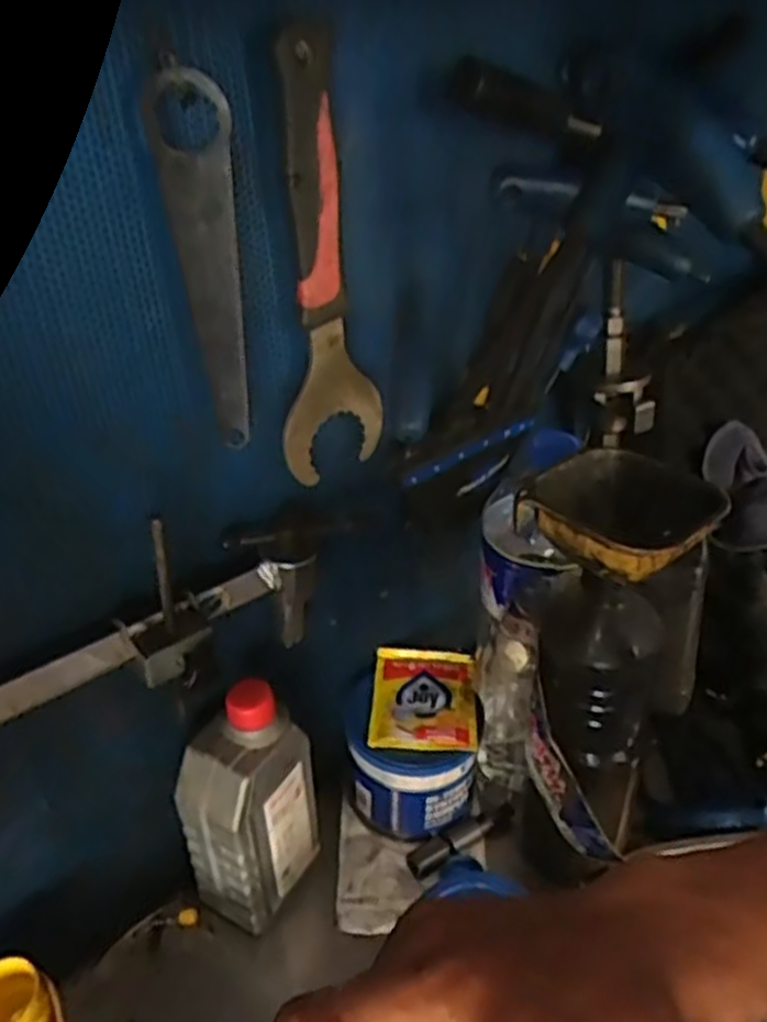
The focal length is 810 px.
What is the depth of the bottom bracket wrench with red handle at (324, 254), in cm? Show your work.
Edges: (309, 20), (318, 482)
Actual size across the view ≈ 26.4 cm
Size in pixels = √((318 − 309)² + (482 − 20)²) = 462 px
Depth = focal length × actual size ÷ size in pixels = 810 × 26.4 ÷ 462 = 46.3 cm
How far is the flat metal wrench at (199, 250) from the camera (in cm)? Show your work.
Edges: (201, 72), (225, 444)
Actual size across the view ≈ 18.7 cm
Size in pixels = √((225 − 201)² + (444 − 72)²) = 373 px
Depth = focal length × actual size ÷ size in pixels = 810 × 18.7 ÷ 373 = 40.6 cm
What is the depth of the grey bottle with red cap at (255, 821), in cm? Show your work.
Edges: (234, 685), (259, 935)
Actual size across the view ≈ 16.9 cm
Size in pixels = √((259 − 234)² + (935 − 685)²) = 251 px
Depth = focal length × actual size ÷ size in pixels = 810 × 16.9 ÷ 251 = 54.5 cm
